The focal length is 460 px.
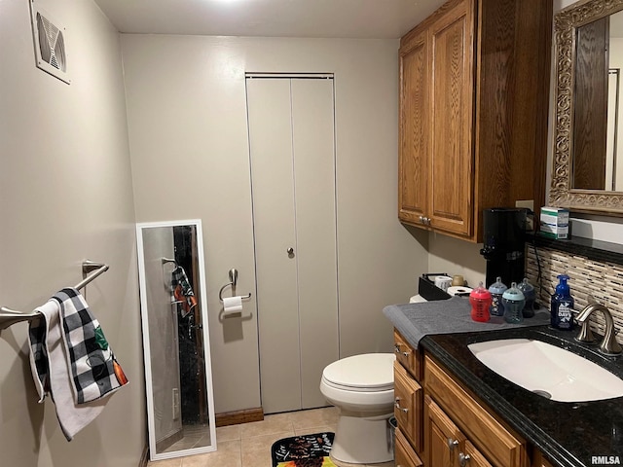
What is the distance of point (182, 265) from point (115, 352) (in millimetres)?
717

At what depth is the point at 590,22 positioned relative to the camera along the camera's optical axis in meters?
1.67

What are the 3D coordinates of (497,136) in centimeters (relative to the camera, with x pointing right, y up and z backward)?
(80, 41, -195)

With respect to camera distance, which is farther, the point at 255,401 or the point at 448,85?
the point at 255,401

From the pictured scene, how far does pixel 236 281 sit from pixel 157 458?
1071mm

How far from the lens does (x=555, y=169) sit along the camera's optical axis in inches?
74.2

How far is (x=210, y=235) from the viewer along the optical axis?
8.86ft

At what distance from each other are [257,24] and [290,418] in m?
2.31

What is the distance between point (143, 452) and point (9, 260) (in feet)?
5.91

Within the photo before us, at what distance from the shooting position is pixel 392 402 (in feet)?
7.52

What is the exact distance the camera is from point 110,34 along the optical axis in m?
2.27

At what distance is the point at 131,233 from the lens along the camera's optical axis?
2512 mm

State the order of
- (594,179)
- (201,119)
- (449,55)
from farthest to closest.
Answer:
(201,119) > (449,55) > (594,179)

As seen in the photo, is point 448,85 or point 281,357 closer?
point 448,85

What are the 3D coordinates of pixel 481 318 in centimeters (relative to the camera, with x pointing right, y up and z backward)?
(67, -34, -180)

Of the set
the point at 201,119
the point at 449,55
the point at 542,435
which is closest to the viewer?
the point at 542,435

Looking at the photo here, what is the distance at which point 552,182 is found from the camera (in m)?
1.91

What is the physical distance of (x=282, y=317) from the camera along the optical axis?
2857mm

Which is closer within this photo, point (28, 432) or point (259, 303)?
point (28, 432)

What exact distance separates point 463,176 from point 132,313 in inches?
71.6

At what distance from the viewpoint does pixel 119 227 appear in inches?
87.5

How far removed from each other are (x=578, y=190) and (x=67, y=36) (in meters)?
1.97

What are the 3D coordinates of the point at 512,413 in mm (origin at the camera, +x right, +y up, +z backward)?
(504, -453, -1145)
